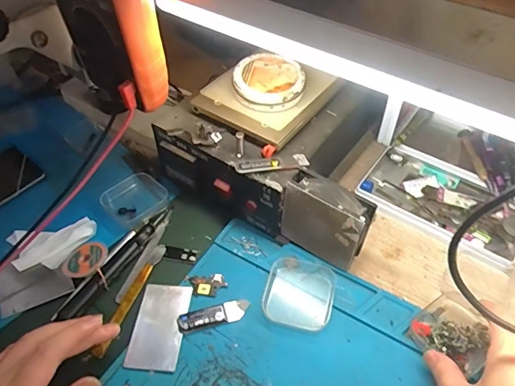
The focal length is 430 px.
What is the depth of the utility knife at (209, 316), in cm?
39.6
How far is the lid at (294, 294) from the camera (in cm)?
41.1
